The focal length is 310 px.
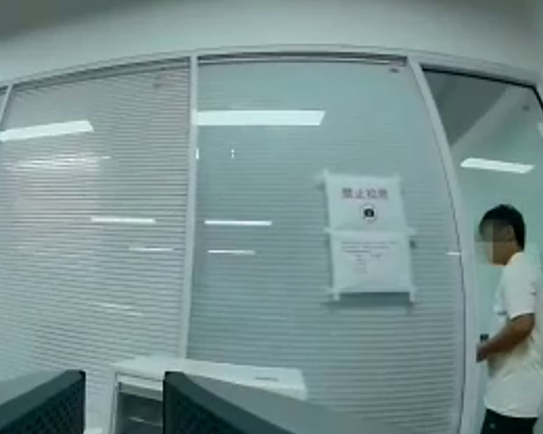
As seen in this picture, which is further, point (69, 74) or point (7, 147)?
point (69, 74)

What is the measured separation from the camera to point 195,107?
4.433 ft

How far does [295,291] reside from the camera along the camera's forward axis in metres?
1.169

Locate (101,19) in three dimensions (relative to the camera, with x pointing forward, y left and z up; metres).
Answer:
(1.495, 0.883, 1.201)

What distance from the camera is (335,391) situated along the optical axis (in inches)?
42.74

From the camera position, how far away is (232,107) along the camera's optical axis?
1382 mm

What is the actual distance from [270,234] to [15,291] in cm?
106.6

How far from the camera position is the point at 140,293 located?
106.8 centimetres

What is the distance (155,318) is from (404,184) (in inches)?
43.38

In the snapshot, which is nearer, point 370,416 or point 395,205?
point 370,416

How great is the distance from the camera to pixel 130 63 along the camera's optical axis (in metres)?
1.383

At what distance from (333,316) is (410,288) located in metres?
0.313

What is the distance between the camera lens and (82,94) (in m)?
1.316

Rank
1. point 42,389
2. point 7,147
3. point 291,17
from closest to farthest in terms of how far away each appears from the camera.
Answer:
point 42,389, point 7,147, point 291,17

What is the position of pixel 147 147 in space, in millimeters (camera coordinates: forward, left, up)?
(1263, 508, 308)

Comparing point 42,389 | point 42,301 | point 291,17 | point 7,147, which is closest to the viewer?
point 42,389

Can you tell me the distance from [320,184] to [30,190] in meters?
1.254

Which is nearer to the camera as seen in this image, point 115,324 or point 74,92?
point 115,324

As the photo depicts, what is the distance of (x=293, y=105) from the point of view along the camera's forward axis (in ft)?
4.669

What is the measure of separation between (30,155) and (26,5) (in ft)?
4.614

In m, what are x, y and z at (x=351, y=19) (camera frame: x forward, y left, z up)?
(1.654, -0.497, 1.017)

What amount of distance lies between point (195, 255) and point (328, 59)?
3.713 ft

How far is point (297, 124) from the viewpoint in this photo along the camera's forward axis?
1.394m
